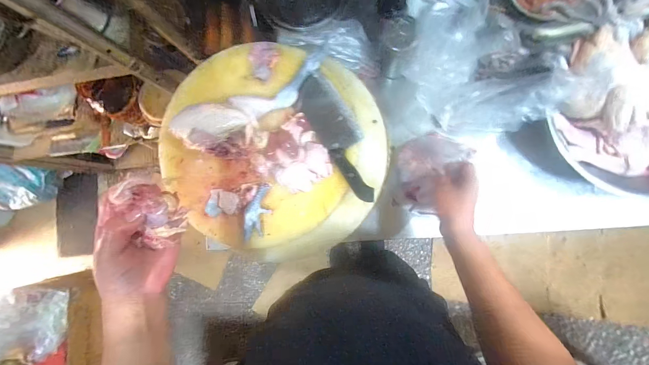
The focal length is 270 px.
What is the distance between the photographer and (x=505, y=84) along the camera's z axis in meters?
0.537

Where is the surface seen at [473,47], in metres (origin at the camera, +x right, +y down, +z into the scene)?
(0.289, -0.263, 0.532)

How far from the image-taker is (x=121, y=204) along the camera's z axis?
0.292 meters

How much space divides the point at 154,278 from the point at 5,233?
7.139 ft

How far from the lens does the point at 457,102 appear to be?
56.7cm

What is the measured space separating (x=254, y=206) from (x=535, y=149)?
591 mm

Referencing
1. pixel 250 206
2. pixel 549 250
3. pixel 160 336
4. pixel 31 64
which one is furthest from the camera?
pixel 549 250

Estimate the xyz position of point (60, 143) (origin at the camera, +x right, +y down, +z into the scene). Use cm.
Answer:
(-99.1, -14.7, 102.7)

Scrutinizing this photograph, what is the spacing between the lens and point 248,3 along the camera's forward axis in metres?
0.627

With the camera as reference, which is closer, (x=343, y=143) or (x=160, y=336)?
(x=160, y=336)

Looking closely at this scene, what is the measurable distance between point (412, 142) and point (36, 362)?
5.229ft

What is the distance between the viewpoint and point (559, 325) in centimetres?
118.6

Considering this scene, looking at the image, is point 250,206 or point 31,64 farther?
point 31,64

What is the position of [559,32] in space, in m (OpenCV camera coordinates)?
(0.518, -0.331, 0.604)

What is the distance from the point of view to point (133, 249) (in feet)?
1.063

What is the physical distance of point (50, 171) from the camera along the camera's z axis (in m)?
1.358

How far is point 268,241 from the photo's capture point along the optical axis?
54.5 cm

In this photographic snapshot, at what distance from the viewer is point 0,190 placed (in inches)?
52.83

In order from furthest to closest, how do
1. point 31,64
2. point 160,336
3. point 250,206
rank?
1. point 31,64
2. point 250,206
3. point 160,336

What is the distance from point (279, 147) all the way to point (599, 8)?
65.4cm

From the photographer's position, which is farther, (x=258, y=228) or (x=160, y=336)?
(x=258, y=228)

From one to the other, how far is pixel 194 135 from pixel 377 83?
1.518ft

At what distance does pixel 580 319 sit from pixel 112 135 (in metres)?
2.037
